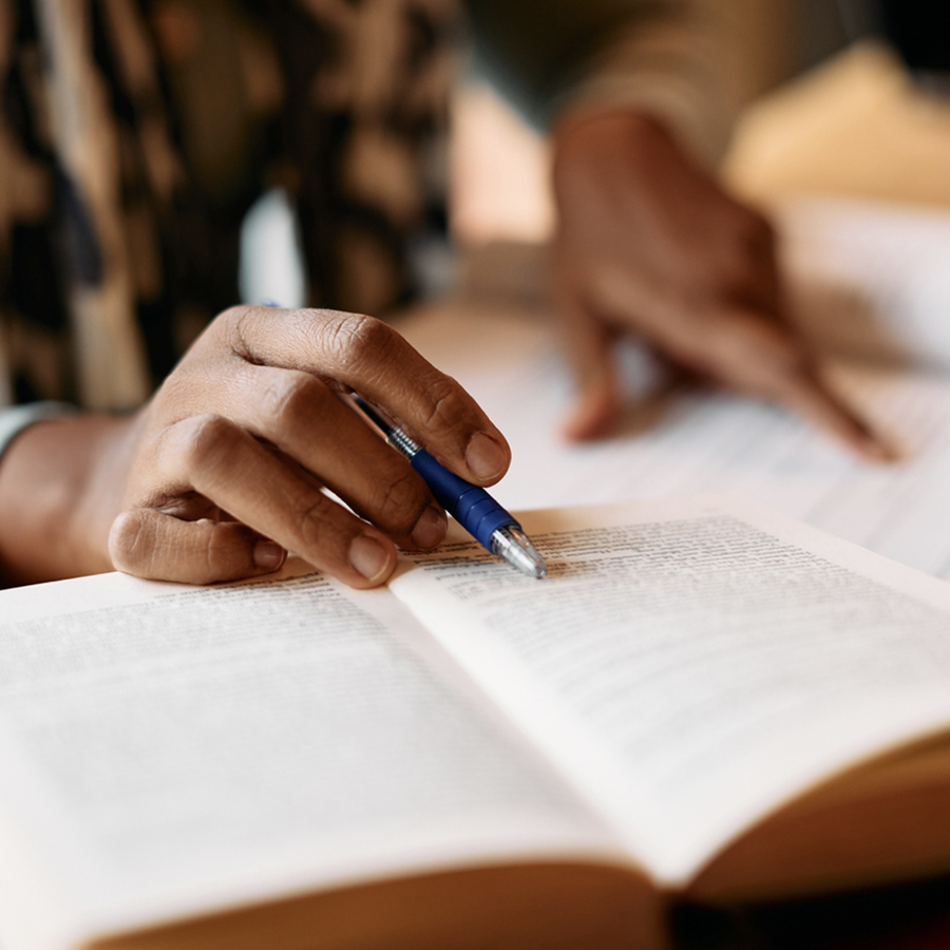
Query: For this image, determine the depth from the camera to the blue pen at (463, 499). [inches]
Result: 16.6 in
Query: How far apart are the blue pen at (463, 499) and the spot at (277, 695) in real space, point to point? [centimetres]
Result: 9.6 cm
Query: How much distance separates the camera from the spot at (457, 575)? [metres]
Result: 0.411 m
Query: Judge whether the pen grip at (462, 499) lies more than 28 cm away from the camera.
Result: Yes
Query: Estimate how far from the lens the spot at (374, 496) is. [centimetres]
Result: 41.5 cm
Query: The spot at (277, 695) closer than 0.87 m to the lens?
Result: Yes
